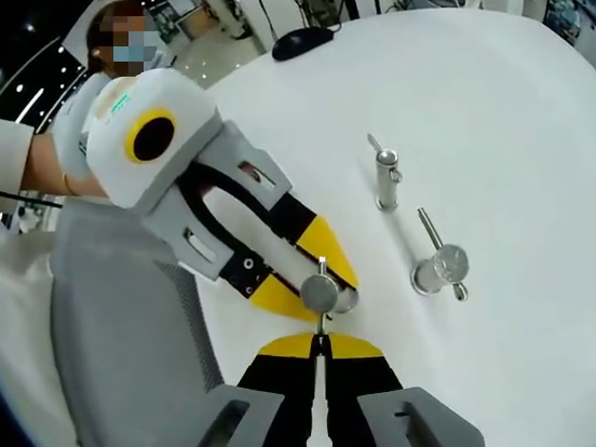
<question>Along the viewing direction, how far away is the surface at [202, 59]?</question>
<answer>Looks like 252 centimeters.</answer>
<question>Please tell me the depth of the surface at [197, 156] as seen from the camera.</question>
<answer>Approximately 12 centimeters.</answer>
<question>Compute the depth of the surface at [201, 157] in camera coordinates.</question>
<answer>About 12 centimeters.</answer>
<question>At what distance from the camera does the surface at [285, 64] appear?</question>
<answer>About 30 centimeters from the camera.</answer>
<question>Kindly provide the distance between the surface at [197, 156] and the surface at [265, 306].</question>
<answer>About 10 centimeters, straight-line.</answer>
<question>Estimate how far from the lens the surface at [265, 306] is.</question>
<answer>About 12 centimeters.</answer>
